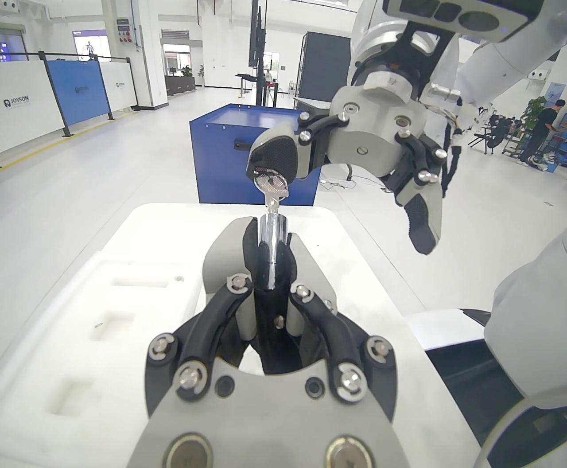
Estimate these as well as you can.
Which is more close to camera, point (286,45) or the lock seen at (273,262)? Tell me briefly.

I'd say the lock seen at (273,262).

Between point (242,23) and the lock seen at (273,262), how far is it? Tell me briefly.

I get 312.1 in.

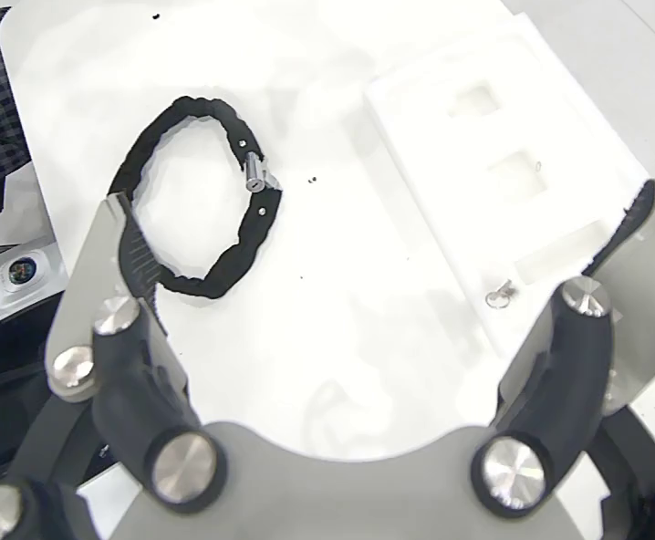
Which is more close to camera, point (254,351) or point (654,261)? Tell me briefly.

I'd say point (654,261).

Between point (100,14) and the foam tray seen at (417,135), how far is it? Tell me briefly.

I get 18.5 in.

